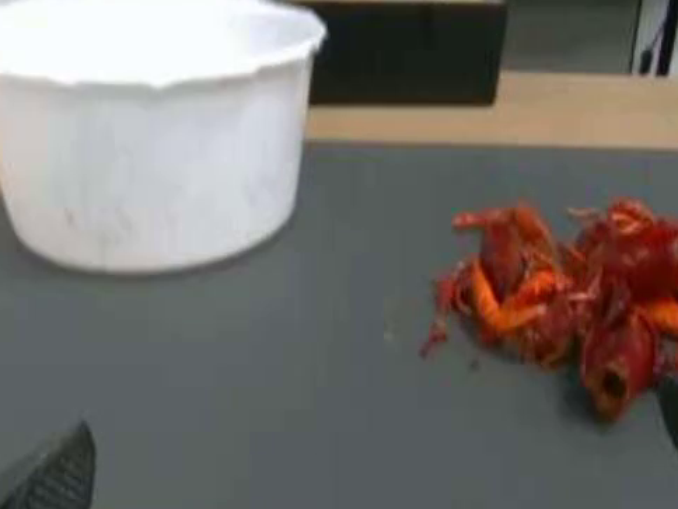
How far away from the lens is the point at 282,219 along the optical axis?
416 mm

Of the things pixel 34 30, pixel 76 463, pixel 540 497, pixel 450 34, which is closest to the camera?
pixel 76 463

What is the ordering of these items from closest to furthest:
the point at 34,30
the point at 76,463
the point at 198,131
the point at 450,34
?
the point at 76,463, the point at 198,131, the point at 34,30, the point at 450,34

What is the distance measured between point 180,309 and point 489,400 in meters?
0.154

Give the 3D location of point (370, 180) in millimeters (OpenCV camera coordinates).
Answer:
(22, -38, 485)

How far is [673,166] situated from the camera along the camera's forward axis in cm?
57.1

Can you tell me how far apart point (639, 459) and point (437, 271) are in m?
0.140

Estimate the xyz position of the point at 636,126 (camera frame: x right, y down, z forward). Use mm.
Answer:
(273, -86, 646)

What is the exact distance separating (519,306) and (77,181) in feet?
0.752

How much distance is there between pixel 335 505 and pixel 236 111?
18.8 cm

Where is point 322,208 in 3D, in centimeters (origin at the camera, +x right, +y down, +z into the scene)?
(-1.0, -2.1, 44.5)

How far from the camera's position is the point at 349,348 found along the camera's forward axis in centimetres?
32.3

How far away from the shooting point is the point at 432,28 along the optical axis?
679mm

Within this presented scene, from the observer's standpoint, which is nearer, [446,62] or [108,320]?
[108,320]

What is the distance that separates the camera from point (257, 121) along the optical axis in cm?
38.6

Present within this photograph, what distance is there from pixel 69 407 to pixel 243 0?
306 millimetres

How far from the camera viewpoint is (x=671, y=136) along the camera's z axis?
0.633 metres

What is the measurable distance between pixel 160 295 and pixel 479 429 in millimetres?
169

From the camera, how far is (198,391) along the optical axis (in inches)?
11.36

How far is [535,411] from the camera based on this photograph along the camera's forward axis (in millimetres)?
301

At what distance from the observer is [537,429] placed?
0.291 meters

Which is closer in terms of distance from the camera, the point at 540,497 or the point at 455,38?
the point at 540,497

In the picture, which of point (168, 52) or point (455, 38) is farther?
point (455, 38)
